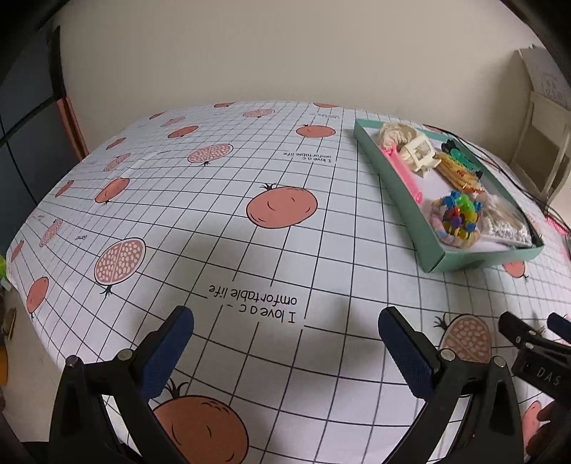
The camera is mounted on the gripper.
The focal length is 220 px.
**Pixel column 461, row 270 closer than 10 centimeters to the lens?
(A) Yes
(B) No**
(B)

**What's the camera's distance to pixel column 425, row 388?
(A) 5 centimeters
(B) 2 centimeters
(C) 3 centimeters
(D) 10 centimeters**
(A)

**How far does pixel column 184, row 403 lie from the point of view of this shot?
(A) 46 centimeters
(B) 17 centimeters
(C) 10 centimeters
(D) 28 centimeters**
(C)

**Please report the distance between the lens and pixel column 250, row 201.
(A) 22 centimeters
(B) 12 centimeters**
(A)

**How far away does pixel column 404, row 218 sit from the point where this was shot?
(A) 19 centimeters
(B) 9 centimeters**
(A)

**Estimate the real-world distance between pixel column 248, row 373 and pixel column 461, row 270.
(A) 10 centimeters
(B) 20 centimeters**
(B)

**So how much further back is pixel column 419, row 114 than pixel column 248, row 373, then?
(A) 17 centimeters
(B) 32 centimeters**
(B)

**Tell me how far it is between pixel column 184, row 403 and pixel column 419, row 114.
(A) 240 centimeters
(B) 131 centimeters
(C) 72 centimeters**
(C)

